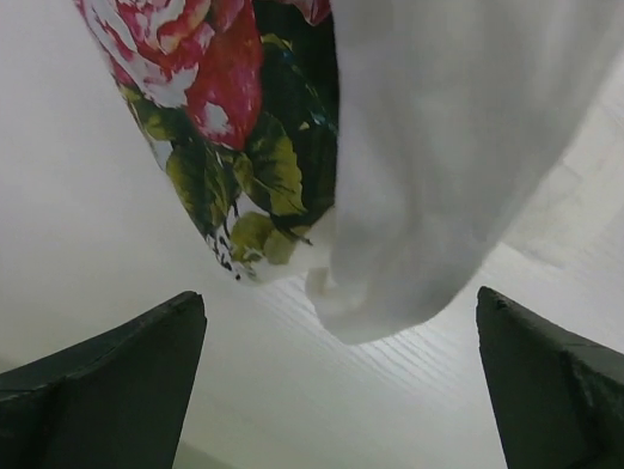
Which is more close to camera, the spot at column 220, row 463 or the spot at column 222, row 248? the spot at column 222, row 248
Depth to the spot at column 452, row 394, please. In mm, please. 232 mm
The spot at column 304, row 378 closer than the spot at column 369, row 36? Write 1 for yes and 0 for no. 0
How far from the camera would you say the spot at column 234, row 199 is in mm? 152 mm
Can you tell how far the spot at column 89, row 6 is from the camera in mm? 150 mm
